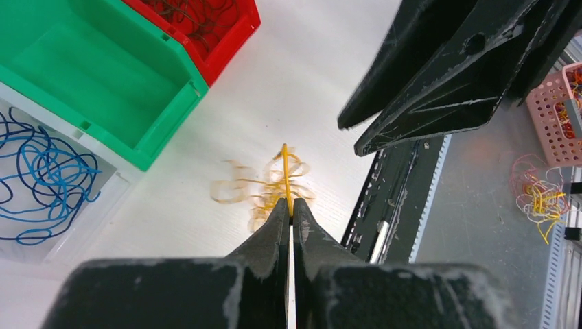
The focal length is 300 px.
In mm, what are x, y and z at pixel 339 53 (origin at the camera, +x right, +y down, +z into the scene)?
(70, -180, 472)

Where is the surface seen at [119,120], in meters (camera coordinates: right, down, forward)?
(-0.197, -0.051, 0.331)

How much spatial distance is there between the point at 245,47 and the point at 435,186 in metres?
0.381

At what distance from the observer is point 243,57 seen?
40.6cm

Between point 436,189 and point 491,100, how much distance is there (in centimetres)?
38.3

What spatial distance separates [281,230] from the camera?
3.88 inches

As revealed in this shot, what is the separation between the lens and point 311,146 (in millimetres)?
427

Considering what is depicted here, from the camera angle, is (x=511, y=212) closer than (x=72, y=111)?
No

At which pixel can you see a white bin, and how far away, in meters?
[113, 199], 0.287 meters

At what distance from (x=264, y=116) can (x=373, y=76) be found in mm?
247

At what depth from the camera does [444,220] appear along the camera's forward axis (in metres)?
0.506

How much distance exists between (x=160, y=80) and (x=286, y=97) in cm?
16.4

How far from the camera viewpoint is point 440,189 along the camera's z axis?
513 mm

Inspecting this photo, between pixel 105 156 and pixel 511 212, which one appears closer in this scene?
pixel 105 156

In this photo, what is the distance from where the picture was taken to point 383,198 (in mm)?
462

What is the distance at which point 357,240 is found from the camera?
43.3cm

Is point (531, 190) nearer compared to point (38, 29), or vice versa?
point (38, 29)

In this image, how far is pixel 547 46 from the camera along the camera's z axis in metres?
0.138
